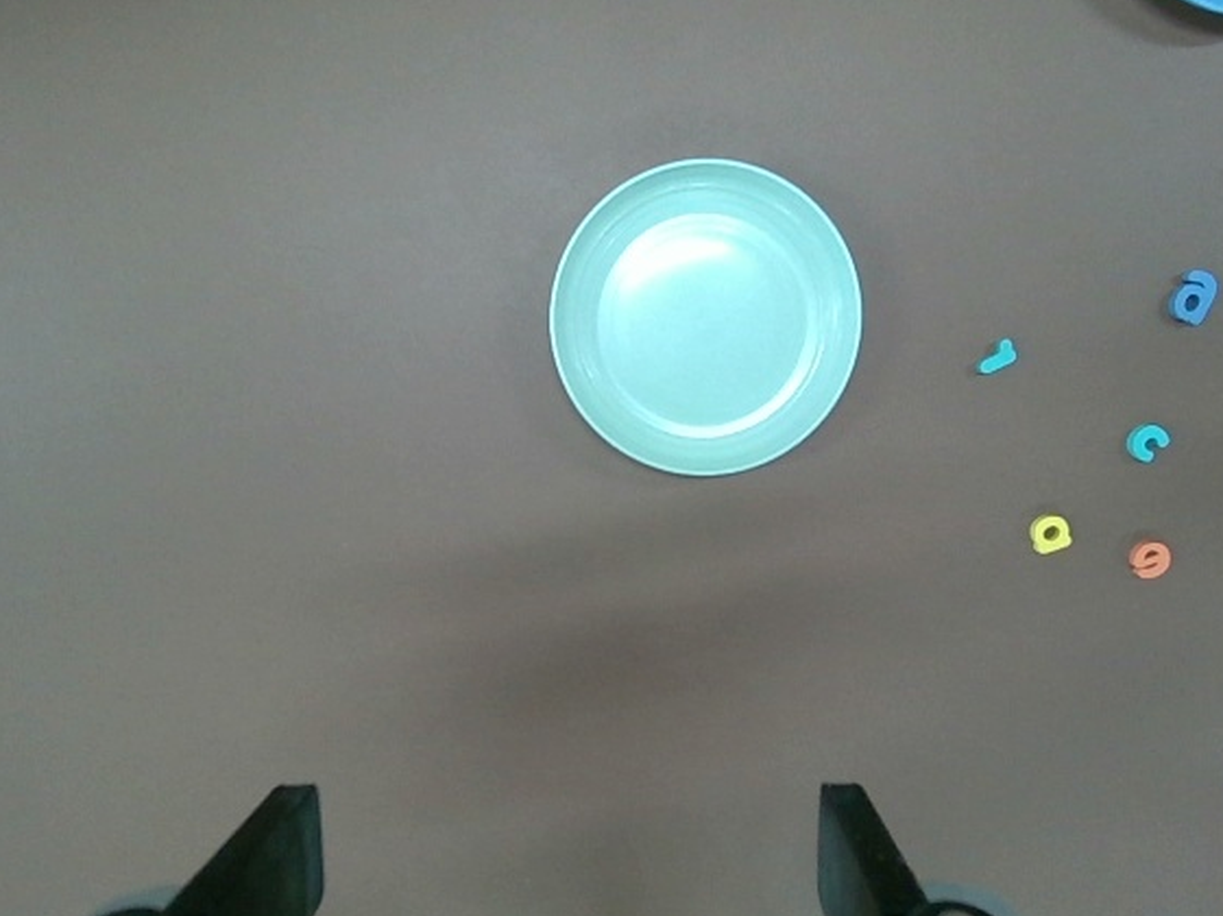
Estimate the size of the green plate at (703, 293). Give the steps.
True size ~ 19.7 cm
Edge pixels: (705, 160), (705, 474)
Apparent size = 474 - 160 = 314 px
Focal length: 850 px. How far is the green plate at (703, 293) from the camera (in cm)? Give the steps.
Distance = focal length * true size / apparent size = 850 * 19.7 / 314 = 53.3 cm
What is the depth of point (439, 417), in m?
0.56
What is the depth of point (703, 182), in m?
0.53
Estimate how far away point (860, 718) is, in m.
0.61
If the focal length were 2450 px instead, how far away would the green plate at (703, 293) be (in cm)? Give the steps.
Distance = focal length * true size / apparent size = 2450 * 19.7 / 314 = 153.7 cm
